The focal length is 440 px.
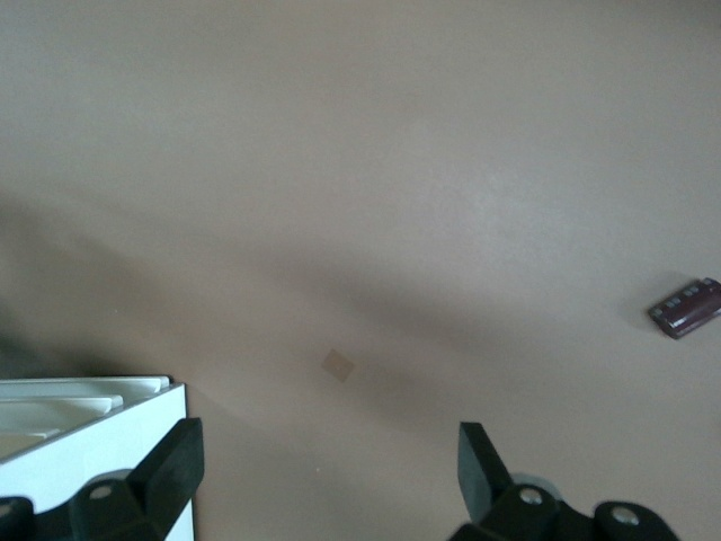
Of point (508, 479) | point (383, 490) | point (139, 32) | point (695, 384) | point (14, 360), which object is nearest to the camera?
point (508, 479)

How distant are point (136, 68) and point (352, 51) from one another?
0.819ft

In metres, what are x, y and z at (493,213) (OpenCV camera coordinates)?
(0.122, -0.055, 0.408)

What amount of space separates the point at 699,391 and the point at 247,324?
430mm

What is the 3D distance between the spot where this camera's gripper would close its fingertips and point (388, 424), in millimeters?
294

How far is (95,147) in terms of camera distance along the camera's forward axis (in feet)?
1.65

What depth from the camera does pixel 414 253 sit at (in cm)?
42.6

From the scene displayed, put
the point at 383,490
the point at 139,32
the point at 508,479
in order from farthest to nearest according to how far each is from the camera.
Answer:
the point at 139,32 > the point at 383,490 > the point at 508,479

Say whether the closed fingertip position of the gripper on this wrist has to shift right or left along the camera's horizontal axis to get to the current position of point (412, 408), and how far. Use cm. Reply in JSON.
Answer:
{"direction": "right", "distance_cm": 6.0}

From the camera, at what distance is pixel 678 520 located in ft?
1.26

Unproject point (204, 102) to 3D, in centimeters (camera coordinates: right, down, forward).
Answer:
(-17.2, -18.4, 46.9)

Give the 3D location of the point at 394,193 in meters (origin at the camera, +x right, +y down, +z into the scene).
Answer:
(0.031, -0.077, 0.427)

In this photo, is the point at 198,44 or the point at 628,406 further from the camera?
the point at 198,44

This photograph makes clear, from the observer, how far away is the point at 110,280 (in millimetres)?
506

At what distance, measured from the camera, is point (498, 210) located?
16.00 inches

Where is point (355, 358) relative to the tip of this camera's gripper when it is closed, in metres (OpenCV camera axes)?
(0.003, 0.028, 0.280)

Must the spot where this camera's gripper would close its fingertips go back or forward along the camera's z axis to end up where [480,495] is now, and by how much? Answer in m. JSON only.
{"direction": "back", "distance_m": 0.044}

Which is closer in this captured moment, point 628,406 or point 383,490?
point 628,406

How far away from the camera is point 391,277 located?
0.43 metres

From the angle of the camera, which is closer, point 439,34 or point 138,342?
point 439,34

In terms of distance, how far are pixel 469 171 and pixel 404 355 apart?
0.616 ft

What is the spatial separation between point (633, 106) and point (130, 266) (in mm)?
537

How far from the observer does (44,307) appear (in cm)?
53.0

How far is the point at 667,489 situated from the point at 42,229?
71.9 cm

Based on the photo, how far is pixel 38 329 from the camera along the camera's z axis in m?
0.53

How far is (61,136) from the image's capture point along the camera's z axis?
1.682 feet

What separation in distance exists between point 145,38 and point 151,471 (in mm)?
516
